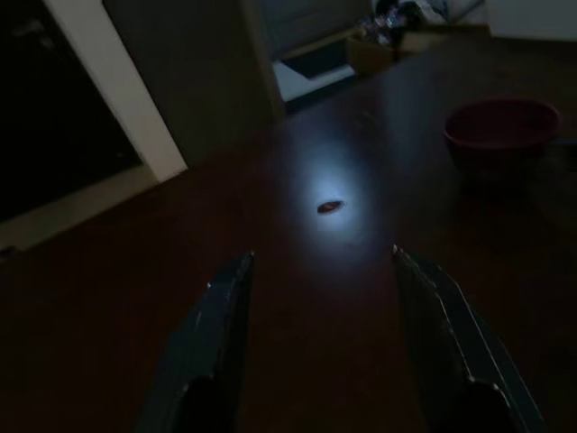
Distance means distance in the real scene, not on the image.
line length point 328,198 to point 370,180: 5 centimetres
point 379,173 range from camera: 42 centimetres
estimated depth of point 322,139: 53 centimetres
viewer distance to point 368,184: 41 centimetres
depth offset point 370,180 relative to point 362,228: 6 centimetres
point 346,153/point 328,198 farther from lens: Point 346,153
